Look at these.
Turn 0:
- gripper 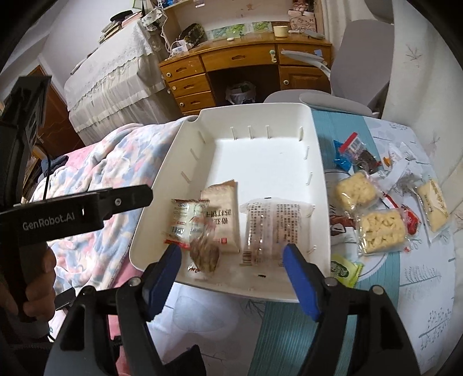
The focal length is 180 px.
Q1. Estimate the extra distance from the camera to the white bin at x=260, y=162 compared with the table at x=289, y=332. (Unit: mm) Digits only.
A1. 152

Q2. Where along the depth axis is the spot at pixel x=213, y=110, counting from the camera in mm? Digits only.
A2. 328

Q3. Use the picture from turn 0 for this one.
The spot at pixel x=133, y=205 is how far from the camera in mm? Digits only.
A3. 120

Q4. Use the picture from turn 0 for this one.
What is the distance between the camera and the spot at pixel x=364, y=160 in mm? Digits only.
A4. 260

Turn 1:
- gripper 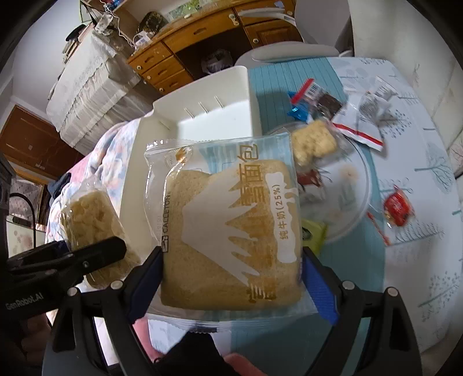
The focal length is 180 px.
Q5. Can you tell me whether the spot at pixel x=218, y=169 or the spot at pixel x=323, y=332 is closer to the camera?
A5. spot at pixel x=218, y=169

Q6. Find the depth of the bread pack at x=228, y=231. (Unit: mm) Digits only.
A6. 104

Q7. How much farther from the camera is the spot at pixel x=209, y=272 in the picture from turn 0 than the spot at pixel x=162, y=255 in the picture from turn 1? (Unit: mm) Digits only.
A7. 143

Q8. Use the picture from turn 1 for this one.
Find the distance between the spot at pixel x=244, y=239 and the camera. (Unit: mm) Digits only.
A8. 102

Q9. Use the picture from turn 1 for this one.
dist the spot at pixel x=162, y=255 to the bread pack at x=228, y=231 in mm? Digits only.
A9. 45

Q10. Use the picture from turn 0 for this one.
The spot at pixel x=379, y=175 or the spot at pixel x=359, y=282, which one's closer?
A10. spot at pixel x=359, y=282

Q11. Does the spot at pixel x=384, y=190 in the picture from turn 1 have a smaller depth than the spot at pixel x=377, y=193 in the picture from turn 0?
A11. Yes.

